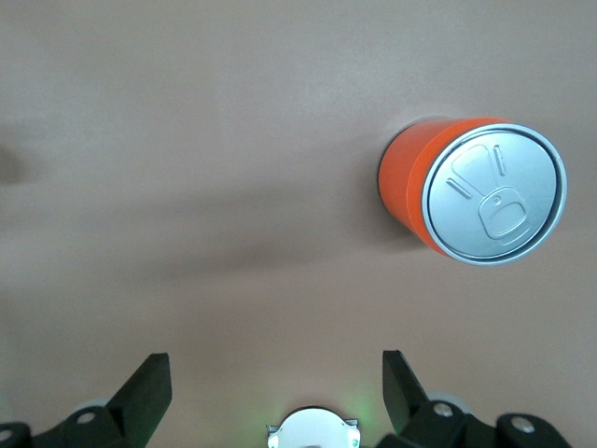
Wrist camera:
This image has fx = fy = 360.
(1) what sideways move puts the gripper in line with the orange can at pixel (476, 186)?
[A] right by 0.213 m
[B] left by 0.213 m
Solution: [A] right by 0.213 m
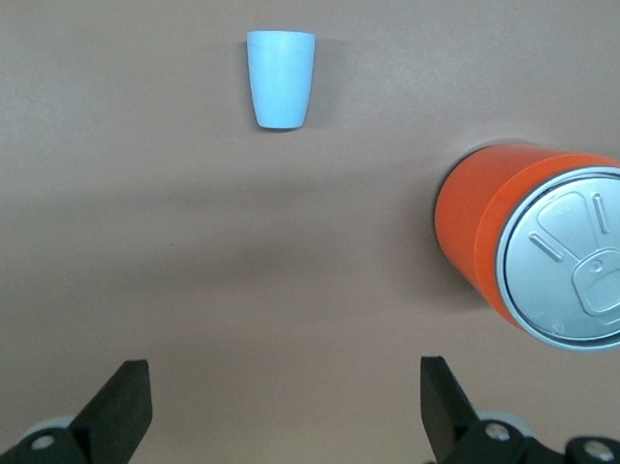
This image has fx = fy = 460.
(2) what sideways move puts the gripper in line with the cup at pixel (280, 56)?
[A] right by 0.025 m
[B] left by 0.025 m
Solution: [B] left by 0.025 m
